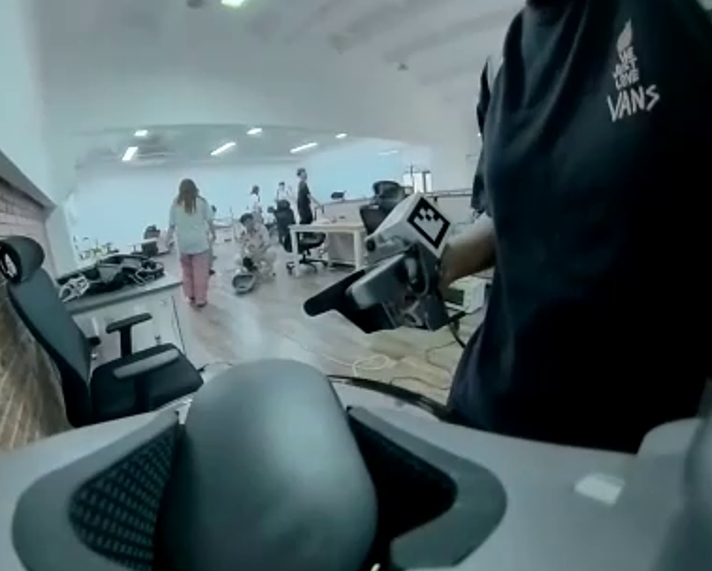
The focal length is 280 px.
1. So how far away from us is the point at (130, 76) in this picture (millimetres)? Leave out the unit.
1690
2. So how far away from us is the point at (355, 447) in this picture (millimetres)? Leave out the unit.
97
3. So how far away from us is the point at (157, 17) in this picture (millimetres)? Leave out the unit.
1617
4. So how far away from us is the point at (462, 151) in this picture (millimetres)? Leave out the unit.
5656
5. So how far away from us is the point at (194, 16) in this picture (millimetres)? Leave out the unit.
1853
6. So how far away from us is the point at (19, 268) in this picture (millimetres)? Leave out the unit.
479
